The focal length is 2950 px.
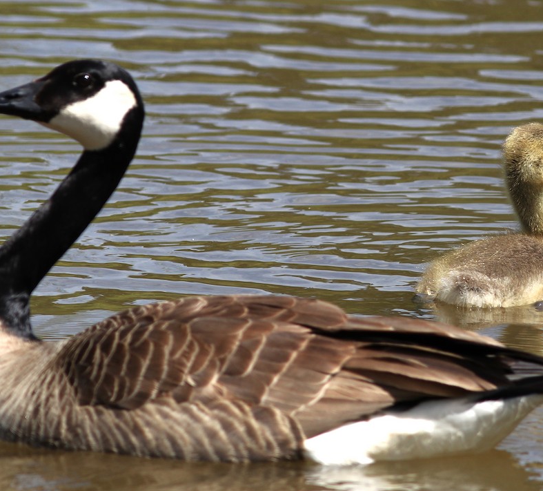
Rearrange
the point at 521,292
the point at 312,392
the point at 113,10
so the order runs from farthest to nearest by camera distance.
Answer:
the point at 113,10 > the point at 521,292 > the point at 312,392

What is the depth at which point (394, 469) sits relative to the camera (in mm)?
13544

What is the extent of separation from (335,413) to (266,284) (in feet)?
19.7

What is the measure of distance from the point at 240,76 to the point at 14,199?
6408 mm

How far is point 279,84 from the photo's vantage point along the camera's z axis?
2814 cm

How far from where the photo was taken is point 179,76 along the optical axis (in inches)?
1122

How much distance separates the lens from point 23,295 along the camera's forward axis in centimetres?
1514

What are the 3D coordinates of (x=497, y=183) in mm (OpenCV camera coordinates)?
(1836, -505, 24032)

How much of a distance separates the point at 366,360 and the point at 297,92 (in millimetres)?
14583

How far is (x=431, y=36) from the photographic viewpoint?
30924mm

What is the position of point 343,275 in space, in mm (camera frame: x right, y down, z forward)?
(483, 203, 19701)

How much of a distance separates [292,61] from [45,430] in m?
15.7

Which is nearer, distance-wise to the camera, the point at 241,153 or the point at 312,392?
the point at 312,392

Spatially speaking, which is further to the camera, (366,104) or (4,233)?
(366,104)

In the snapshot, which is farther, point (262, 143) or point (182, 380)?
point (262, 143)

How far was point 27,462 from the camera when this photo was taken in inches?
541

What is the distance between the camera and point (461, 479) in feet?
44.3

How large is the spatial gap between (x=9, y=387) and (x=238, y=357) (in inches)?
57.4

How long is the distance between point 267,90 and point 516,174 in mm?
7504

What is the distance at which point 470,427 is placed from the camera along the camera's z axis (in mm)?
13302

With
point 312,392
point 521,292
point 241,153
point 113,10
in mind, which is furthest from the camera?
point 113,10

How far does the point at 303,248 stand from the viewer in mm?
20750

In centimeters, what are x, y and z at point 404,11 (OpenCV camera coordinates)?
(147, -258, 3258)
